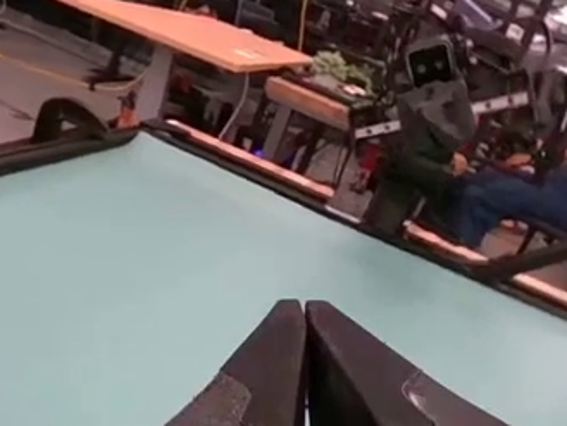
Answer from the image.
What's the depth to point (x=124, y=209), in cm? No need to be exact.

Roughly 58 cm.

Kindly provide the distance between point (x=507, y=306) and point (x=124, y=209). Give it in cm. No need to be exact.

approx 52 cm

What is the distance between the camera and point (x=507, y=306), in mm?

That's 762 mm.

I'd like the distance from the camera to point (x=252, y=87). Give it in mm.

About 2138 mm from the camera.

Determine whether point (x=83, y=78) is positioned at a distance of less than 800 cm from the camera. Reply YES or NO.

YES

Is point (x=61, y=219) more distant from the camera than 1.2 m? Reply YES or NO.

NO

